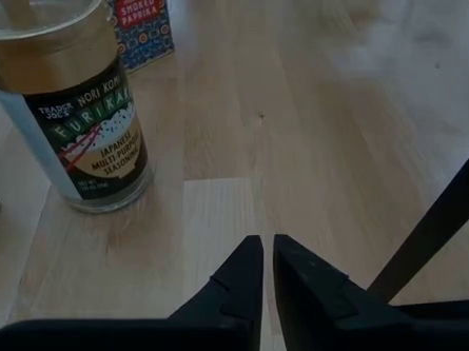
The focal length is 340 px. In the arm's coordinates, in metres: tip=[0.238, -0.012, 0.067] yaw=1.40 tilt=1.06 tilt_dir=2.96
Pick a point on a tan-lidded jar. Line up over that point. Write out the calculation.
Tan-lidded jar: at (40, 45)
Spot straight below the gripper: (252, 332)
Gap right in the picture ≈ -0.085 m
Gap up in the picture ≈ 0.071 m
Picture right, in the arm's axes = (cos(yaw), sin(yaw)) = (cos(1.40), sin(1.40)) = (0.170, 0.985)
Picture up, in the arm's axes = (-sin(yaw), cos(yaw)) = (-0.985, 0.170)
Move = gap right * picture right + gap up * picture up = -0.085 * (0.170, 0.985) + 0.071 * (-0.985, 0.170) = (-0.084, -0.072) m
Target = tip + move = (0.238, -0.012) + (-0.084, -0.072) = (0.154, -0.084) m
Length of the move = sqrt((-0.084)^2 + (-0.072)^2) = 0.111 m
Lined up already (within 0.02 m)? 0.111 >= 0.02, so no
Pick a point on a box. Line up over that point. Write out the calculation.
Box: at (141, 24)
Spot straight below the gripper: (252, 332)
Gap right in the picture ≈ -0.088 m
Gap up in the picture ≈ 0.236 m
Picture right, in the arm's axes = (cos(yaw), sin(yaw)) = (cos(1.40), sin(1.40)) = (0.170, 0.985)
Picture up, in the arm's axes = (-sin(yaw), cos(yaw)) = (-0.985, 0.170)
Move = gap right * picture right + gap up * picture up = -0.088 * (0.170, 0.985) + 0.236 * (-0.985, 0.170) = (-0.247, -0.047) m
Target = tip + move = (0.238, -0.012) + (-0.247, -0.047) = (-0.009, -0.059) m
Length of the move = sqrt((-0.247)^2 + (-0.047)^2) = 0.251 m
Lined up already (within 0.02 m)? 0.251 >= 0.02, so no
